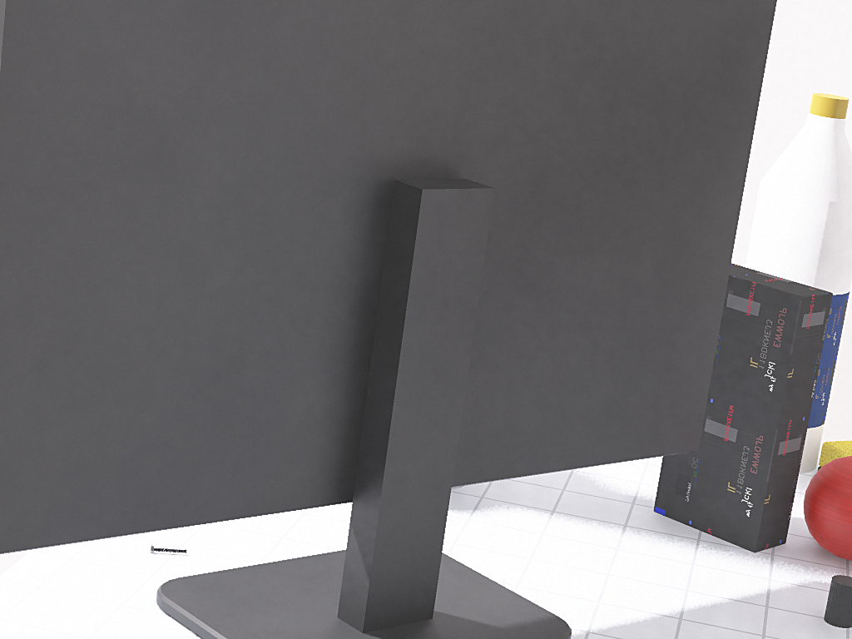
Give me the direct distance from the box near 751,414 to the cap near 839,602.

0.6 feet

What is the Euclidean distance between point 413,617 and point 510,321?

0.6 feet

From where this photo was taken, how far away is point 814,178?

5.2 feet

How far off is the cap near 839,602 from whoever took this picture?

4.3 feet

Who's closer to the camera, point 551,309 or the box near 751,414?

point 551,309

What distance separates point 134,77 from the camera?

3.2 feet

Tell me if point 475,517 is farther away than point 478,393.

yes

